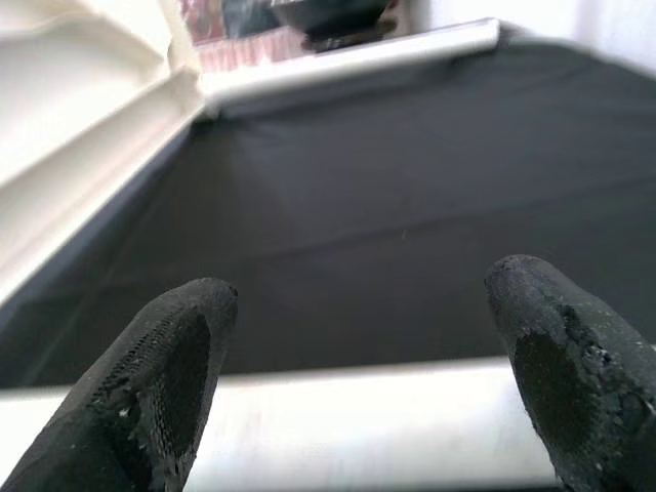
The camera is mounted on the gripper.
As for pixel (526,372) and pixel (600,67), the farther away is pixel (600,67).
